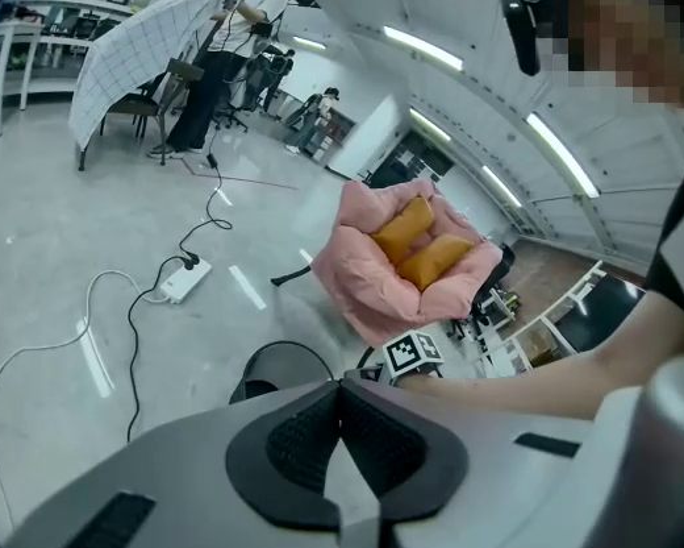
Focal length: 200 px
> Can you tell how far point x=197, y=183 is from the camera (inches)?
Roughly 43.0 inches.
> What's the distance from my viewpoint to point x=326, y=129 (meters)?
Roughly 3.977 meters.
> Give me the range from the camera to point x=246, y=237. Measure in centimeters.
Roughly 105.7 centimeters.
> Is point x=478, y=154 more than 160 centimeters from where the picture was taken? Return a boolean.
True
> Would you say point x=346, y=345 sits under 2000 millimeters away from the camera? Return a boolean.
True
